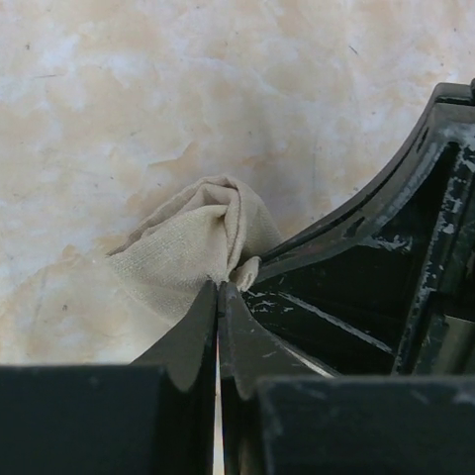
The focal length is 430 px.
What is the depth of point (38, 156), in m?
0.20
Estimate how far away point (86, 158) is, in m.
0.20
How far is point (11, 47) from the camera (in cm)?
19.9
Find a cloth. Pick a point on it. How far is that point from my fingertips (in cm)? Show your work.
Where the fingertips would meet: at (219, 293), depth ≈ 14.9 cm
Cloth: at (199, 241), depth ≈ 16.0 cm
Forward = object depth − fingertip depth = 16.0 − 14.9 = 1.1 cm
Right of the fingertips ≈ -0.8 cm
Down from the fingertips ≈ -1.8 cm
Distance = √(forward² + right² + down²) = √(1.1² + (-0.8)² + (-1.8)²) = 2.3 cm
